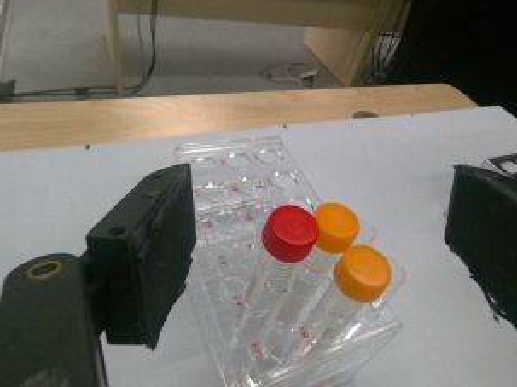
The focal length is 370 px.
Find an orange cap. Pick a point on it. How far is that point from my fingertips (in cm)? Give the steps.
Where the fingertips would meet: pixel (315, 188), depth ≈ 11.2 cm
Orange cap: pixel (362, 271), depth ≈ 14.3 cm
Forward = object depth - fingertip depth = 14.3 - 11.2 = 3.1 cm
Right of the fingertips ≈ 2.1 cm
Down from the fingertips ≈ 3.3 cm
Straight-line distance = sqrt(forward^2 + right^2 + down^2) = sqrt(3.1^2 + 2.1^2 + 3.3^2) = 5.0 cm
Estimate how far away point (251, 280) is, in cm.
17.6
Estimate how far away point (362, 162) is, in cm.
40.2
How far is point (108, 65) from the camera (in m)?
1.699
